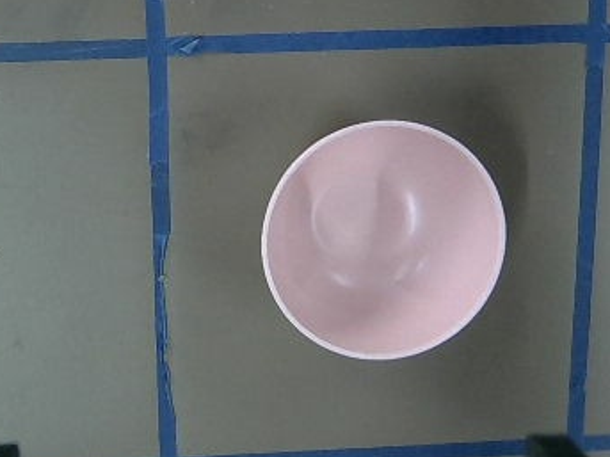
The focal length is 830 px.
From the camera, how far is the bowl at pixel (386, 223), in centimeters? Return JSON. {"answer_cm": 44.9}
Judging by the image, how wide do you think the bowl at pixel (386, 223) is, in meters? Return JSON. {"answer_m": 0.118}
